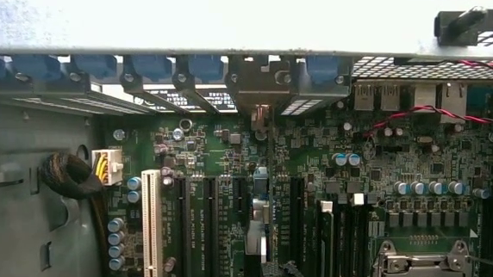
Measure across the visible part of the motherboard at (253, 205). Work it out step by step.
Real span ≈ 27.3 cm
Edge pixels: (108, 200), (480, 213)
Apparent span = sqrt((480 - 108)^2 + (213 - 200)^2) = 372 px
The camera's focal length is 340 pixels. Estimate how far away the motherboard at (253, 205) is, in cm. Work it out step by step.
Distance from the camera = focal length * real span / apparent span = 340 * 27.3 / 372 = 25.0 cm
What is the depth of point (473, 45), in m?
0.093
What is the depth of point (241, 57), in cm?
12.7
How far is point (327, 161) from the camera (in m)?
0.245
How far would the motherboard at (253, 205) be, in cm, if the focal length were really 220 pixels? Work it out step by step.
Distance from the camera = focal length * real span / apparent span = 220 * 27.3 / 372 = 16.1 cm
